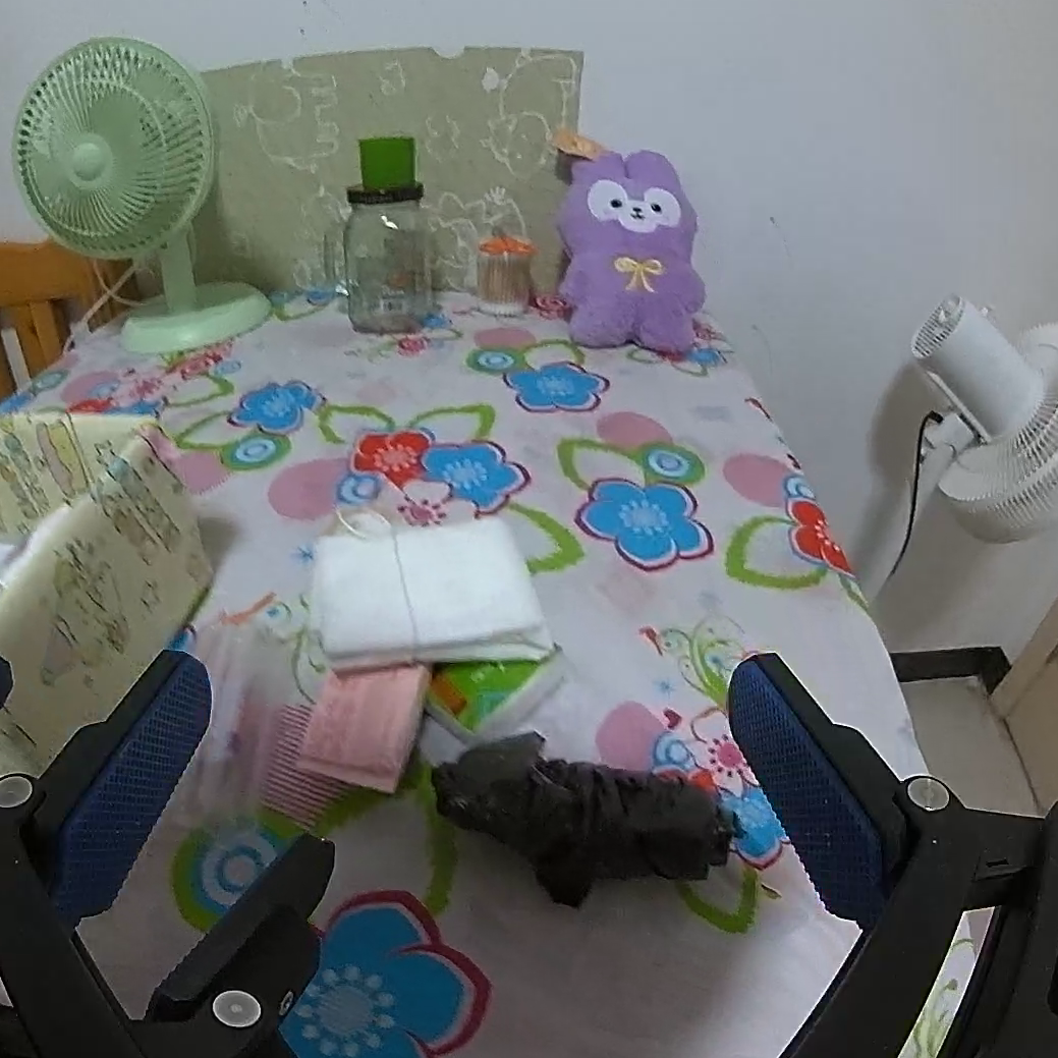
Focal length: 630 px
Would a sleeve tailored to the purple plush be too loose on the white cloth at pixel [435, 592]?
Yes
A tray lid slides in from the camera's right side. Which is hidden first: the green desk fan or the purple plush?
The purple plush
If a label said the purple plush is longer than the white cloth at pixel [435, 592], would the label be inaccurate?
No
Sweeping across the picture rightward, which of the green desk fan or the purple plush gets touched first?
The green desk fan
